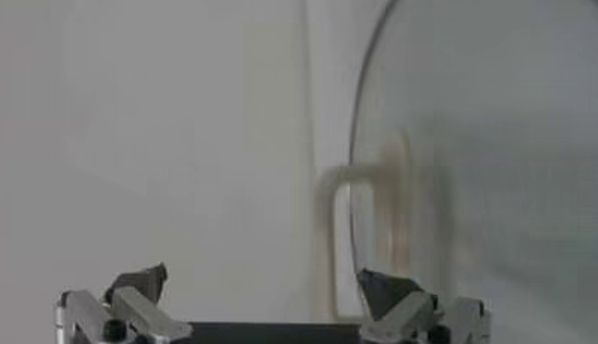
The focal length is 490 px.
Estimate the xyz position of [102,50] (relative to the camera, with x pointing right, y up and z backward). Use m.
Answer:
(-0.199, 0.123, -0.474)

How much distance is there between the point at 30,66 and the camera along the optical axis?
0.460 metres

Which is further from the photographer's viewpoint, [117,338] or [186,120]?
[186,120]

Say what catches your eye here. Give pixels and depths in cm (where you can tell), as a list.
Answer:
- glass dome (543, 162)
- handle (365, 238): 37.5 cm

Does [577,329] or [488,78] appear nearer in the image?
[577,329]

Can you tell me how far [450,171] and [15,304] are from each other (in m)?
0.453

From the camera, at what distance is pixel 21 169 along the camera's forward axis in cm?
46.9

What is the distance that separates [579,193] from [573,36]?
0.172ft

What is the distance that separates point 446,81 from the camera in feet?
0.824

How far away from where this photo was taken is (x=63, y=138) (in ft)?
1.559

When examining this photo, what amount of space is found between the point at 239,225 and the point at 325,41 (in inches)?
8.28

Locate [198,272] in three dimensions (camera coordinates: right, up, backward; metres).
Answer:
(-0.109, -0.108, -0.522)

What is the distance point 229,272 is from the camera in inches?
20.84

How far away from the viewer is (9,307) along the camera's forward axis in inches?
18.92

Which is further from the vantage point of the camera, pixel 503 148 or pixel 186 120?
pixel 186 120

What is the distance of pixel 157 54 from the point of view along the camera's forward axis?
0.487 m

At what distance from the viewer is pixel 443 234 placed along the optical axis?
267 mm

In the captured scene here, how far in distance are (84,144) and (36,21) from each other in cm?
13.0
